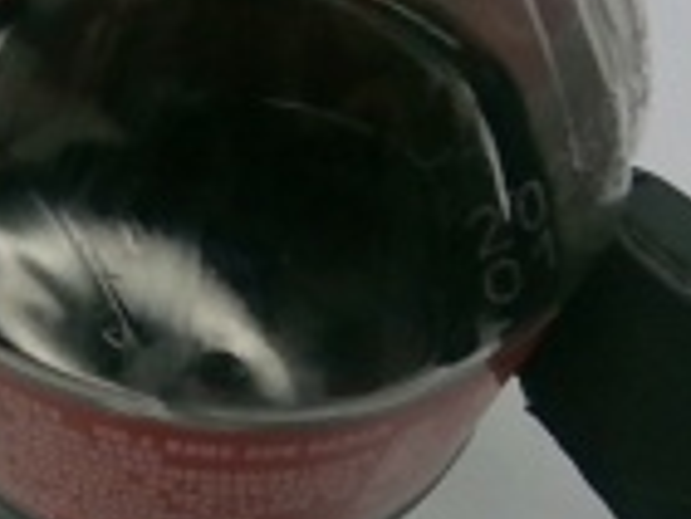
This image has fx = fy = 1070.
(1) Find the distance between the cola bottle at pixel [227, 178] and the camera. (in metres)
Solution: 0.070
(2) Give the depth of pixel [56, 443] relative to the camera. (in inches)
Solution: 3.1
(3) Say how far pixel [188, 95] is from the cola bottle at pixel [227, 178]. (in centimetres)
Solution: 0.6
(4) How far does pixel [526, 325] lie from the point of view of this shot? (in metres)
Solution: 0.082
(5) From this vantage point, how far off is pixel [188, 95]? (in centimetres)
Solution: 6.9
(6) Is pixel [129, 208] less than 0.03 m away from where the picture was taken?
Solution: No
